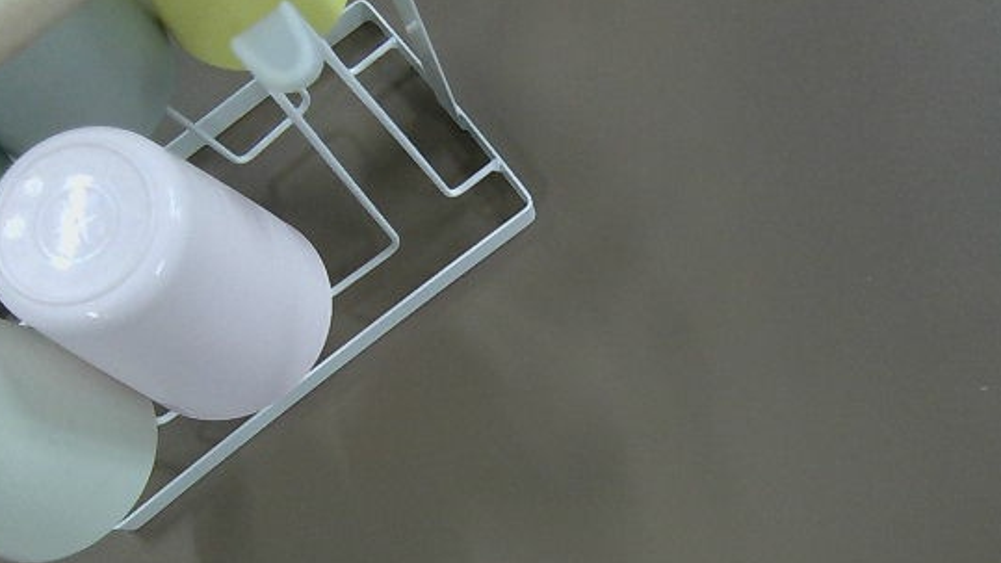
How far away does the cup @ (162, 275) sit from the point where this was shot? Use inches.
8.7in from the camera.
For a two-finger grasp, how wide is the cup @ (162, 275)? Use inches.
It's about 2.4in across.
